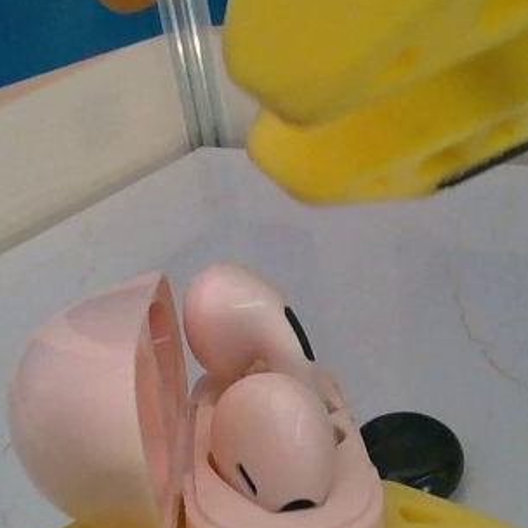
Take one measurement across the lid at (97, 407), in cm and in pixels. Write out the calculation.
Physical size ≈ 1.9 cm
Opposite edges: (9, 407), (184, 407)
Size in pixels = 184 - 9 = 175 px
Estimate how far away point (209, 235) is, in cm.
57.0
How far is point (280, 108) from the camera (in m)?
0.080
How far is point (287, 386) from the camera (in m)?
0.074
